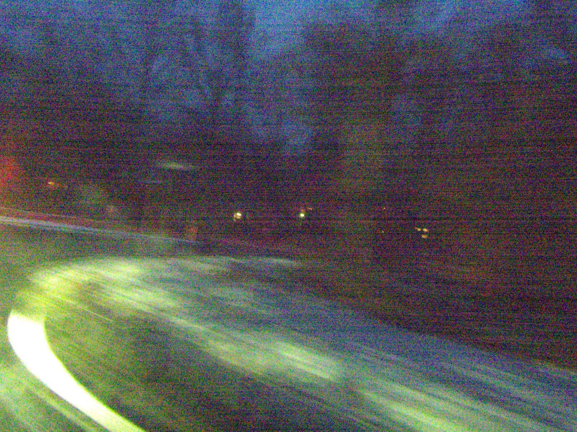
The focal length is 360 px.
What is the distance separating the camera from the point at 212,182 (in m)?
31.3

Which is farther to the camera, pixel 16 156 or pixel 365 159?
pixel 16 156

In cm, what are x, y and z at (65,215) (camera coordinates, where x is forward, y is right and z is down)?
(2876, -1789, -7)

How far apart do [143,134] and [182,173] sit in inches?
1059

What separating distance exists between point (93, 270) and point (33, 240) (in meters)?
6.53

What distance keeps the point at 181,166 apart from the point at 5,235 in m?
8.27

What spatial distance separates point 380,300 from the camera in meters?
6.06

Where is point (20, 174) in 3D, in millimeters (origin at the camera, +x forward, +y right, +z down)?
(31986, -23778, -3536)

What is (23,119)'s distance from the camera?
3364 cm

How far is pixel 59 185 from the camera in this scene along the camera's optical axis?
31.1 meters

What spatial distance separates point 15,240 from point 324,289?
400 inches

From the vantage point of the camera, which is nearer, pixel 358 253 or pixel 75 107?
pixel 358 253

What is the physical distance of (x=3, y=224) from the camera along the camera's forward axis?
1562cm

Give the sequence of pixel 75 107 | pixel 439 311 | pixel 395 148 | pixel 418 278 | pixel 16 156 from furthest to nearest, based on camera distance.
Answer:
pixel 16 156
pixel 75 107
pixel 418 278
pixel 439 311
pixel 395 148

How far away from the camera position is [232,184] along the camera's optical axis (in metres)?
32.1

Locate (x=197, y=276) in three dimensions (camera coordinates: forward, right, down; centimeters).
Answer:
(688, -176, 113)

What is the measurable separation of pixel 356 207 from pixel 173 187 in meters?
3.75

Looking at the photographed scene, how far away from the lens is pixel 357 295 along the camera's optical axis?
245 inches

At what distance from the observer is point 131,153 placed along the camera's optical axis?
30934mm

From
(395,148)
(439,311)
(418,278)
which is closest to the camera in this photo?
(395,148)

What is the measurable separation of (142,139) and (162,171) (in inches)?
1268

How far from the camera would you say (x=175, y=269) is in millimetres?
7541
